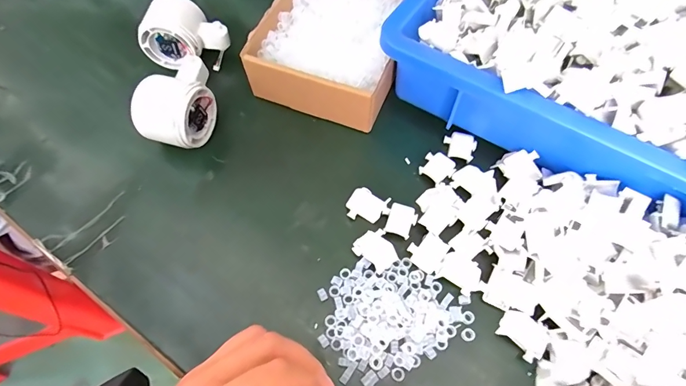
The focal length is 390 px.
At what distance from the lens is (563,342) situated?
0.278m

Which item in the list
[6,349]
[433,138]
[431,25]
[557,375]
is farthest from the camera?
[6,349]

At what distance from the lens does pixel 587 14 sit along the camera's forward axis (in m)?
0.300

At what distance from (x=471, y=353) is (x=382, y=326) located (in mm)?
68

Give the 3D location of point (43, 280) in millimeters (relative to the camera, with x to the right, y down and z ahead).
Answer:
(-604, 176, 784)

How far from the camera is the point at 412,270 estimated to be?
1.023ft

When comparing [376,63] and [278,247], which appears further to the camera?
[376,63]

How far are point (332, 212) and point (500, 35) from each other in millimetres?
202

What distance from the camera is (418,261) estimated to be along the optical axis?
314mm

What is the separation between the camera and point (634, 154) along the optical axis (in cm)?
28.2

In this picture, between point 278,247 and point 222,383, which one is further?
point 278,247

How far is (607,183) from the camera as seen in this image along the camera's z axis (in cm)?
30.9

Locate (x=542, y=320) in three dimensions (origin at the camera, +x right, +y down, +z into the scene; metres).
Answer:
(0.148, 0.095, 0.289)

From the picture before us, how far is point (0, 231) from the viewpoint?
1.927 feet

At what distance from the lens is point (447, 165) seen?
1.165 ft

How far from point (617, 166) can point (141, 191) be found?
399mm

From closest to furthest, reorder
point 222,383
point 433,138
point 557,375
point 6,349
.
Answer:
1. point 222,383
2. point 557,375
3. point 433,138
4. point 6,349

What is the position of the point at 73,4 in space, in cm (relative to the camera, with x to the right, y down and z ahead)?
(-35.0, -24.4, 50.5)

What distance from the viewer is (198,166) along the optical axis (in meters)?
0.365

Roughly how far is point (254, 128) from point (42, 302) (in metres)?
0.719

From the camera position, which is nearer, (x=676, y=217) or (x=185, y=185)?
(x=676, y=217)

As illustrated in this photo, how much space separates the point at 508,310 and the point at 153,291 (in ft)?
0.898

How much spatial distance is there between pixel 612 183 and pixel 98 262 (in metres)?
0.415
